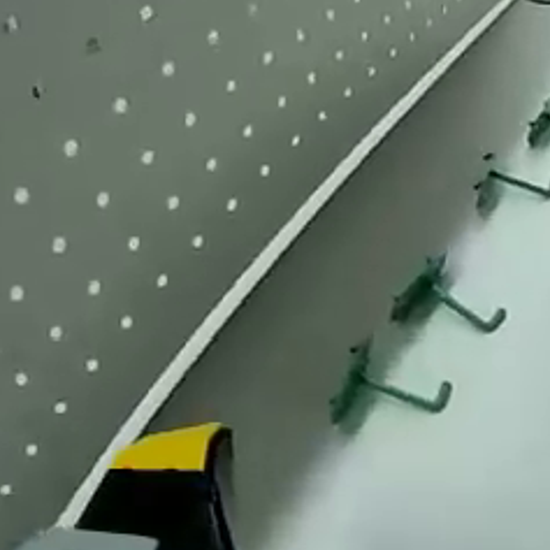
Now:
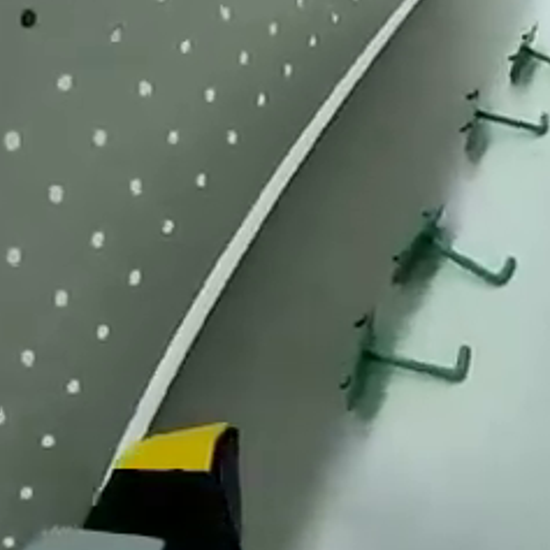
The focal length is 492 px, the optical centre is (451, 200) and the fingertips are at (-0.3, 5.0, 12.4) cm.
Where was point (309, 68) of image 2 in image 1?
[342, 117]
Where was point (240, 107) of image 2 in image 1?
[275, 146]
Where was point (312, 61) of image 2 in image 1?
[345, 111]
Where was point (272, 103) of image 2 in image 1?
[305, 144]
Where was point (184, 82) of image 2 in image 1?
[224, 117]
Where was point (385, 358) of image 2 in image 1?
[375, 385]
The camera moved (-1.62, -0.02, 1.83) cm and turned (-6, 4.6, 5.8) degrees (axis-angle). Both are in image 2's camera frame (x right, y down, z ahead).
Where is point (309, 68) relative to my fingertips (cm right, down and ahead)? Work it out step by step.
Same point in image 1: (342, 117)
Lens distortion: too large to triangulate
Depth ≈ 25.5 cm
Right of the camera ≈ -7.7 cm
Down from the camera ≈ -7.2 cm
Offset = (right, down, depth) - fingertips = (-7.7, -7.2, 25.5) - (-0.3, 5.0, 12.4) = (-7.4, -12.2, 13.1) cm
Between the fingers? no
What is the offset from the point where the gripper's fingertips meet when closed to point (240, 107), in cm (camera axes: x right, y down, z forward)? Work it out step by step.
Same point in image 1: (275, 146)
Lens distortion: too large to triangulate
Depth ≈ 20.9 cm
Right of the camera ≈ -9.7 cm
Down from the camera ≈ -4.3 cm
Offset = (right, down, depth) - fingertips = (-9.7, -4.3, 20.9) - (-0.3, 5.0, 12.4) = (-9.4, -9.3, 8.5) cm
Between the fingers? no
